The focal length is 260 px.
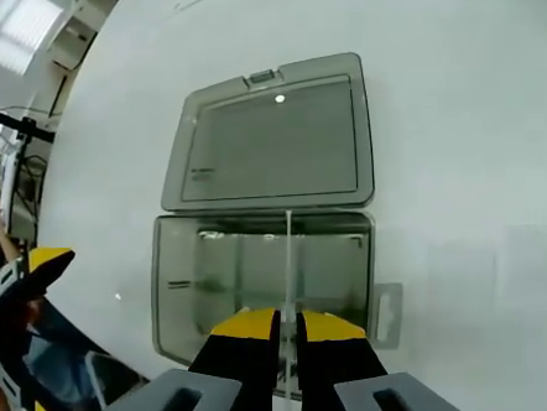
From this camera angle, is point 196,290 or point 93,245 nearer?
point 196,290

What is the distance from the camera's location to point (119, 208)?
0.981 ft

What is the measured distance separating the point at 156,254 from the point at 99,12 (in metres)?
3.936

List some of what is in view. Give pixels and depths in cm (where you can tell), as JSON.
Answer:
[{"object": "thin clear divider", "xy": [288, 258]}, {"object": "smoky open box", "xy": [167, 263], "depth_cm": 19.8}]

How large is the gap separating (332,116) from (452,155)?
0.091 meters

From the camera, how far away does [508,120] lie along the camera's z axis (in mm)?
131

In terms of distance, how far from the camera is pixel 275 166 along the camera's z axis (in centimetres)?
18.1

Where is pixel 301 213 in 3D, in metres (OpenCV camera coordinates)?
(0.016, 0.005, 0.149)

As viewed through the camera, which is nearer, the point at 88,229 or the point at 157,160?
the point at 157,160

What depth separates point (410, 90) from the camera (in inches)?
6.71

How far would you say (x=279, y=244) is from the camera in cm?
19.5

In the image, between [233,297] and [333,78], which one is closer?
[333,78]

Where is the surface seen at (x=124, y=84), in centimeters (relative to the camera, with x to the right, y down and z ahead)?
(-26.4, -20.6, 36.9)

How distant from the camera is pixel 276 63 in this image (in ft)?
0.752

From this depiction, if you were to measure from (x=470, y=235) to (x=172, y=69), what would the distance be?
38.0 cm

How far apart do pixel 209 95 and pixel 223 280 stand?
0.535 ft

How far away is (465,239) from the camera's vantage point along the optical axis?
0.139 m

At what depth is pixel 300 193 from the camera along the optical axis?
16.5 cm
